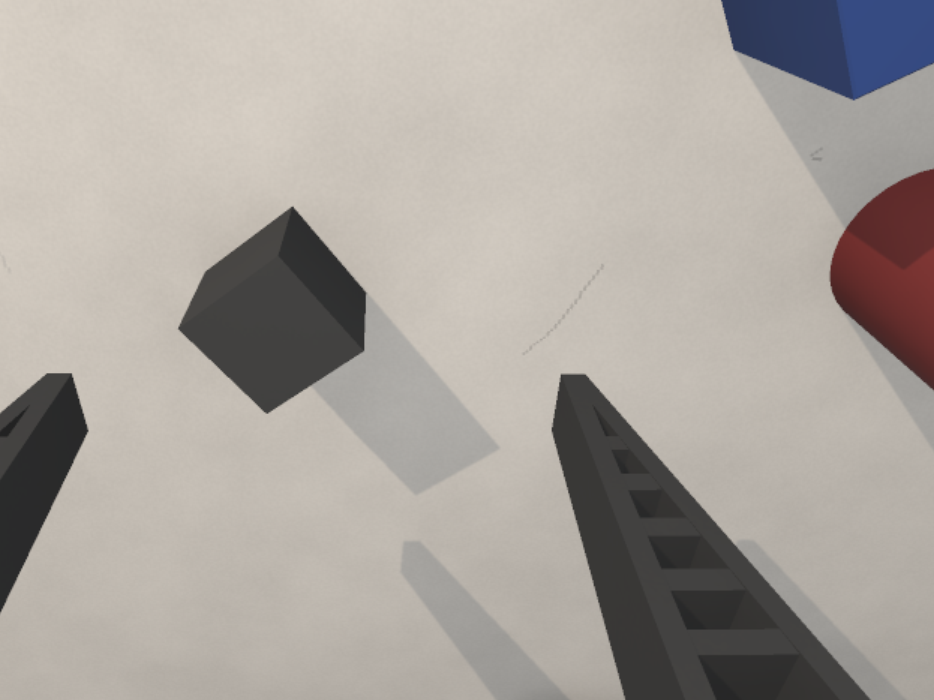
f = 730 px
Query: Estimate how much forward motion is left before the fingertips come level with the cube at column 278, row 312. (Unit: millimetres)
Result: around 20 millimetres
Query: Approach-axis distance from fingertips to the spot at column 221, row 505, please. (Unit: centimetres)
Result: around 4.2 centimetres
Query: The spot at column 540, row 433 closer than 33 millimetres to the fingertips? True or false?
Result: false
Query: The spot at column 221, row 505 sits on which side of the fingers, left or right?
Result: left
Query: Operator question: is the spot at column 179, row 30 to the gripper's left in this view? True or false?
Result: true
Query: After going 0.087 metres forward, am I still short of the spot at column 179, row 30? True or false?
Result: false
